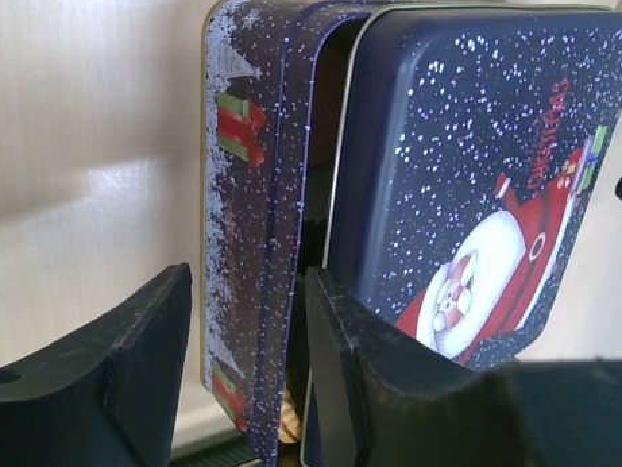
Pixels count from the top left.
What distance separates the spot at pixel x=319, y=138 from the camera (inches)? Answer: about 5.6 inches
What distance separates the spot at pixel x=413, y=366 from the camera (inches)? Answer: about 3.1 inches
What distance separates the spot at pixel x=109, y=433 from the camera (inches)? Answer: about 3.0 inches
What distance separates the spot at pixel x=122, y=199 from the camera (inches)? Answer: about 6.6 inches
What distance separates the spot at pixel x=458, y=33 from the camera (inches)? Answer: about 5.5 inches
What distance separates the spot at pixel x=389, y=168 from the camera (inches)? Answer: about 5.6 inches
